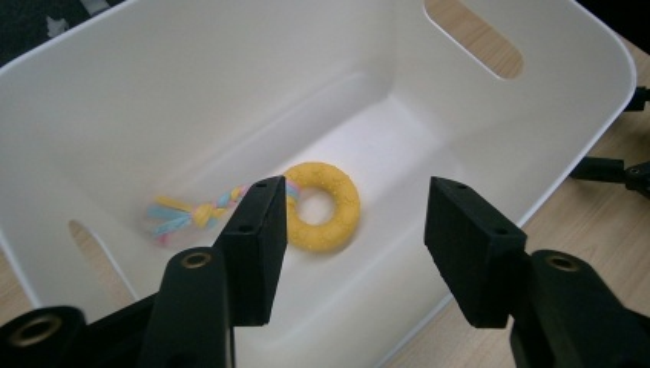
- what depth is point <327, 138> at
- Approx. 29.5 cm.
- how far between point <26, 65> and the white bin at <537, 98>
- Approx. 26.9 cm.
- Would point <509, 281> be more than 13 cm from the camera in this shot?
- No.
